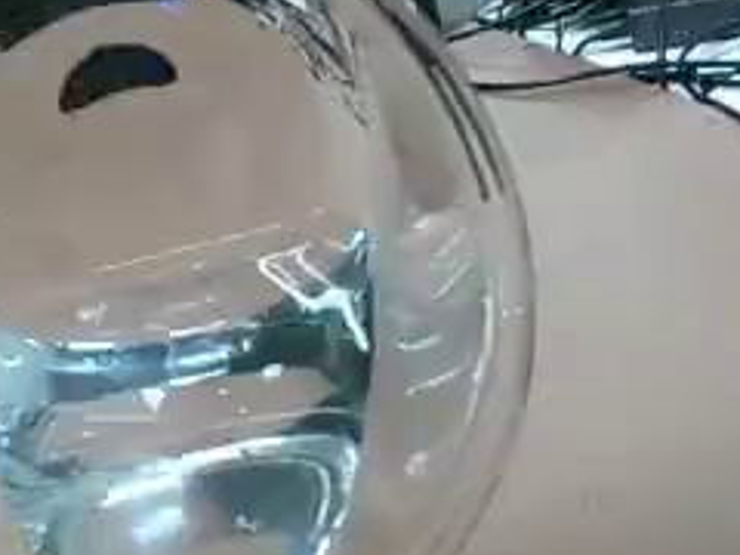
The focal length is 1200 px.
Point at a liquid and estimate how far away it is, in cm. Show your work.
Position in the image: (174, 470)
Endpoints: (21, 532), (360, 450)
Size in pixels = √((360 - 21)² + (532 - 450)²) = 349 px
True size ≈ 4.9 cm
Distance = focal length × true size / size in pixels = 1200 × 4.9 / 349 = 16.8 cm
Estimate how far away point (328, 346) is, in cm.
17.1
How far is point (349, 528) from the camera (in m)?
0.17
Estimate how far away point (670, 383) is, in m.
0.48
